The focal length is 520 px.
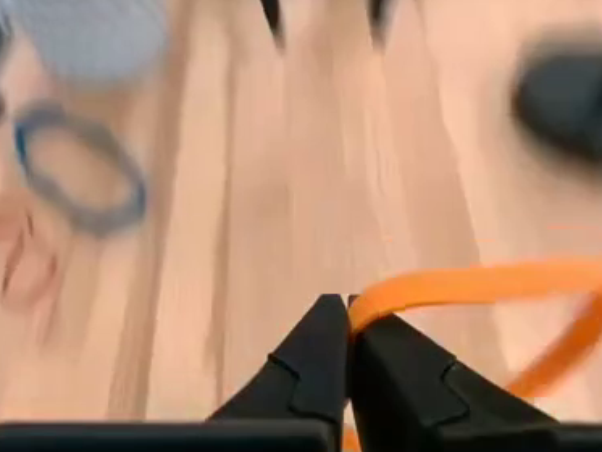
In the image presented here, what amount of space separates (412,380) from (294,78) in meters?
0.455

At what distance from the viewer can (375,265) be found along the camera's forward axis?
383mm

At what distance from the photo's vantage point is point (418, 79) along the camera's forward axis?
496mm

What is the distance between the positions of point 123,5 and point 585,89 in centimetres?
39.8

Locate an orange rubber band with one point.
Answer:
(531, 278)

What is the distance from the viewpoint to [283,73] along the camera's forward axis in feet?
1.633

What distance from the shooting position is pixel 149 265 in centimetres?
37.8

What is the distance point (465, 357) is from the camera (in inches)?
13.65

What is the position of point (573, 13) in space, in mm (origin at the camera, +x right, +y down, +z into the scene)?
(292, -228, 561)

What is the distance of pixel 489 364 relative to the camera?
1.128 feet

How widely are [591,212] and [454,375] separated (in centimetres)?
40.5

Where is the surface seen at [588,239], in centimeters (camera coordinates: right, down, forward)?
(21.9, 1.0, 40.0)

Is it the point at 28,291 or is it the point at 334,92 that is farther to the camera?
the point at 334,92

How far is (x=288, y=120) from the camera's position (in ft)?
1.518

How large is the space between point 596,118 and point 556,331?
0.194m

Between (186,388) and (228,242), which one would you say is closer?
(186,388)

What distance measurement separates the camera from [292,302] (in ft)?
1.197
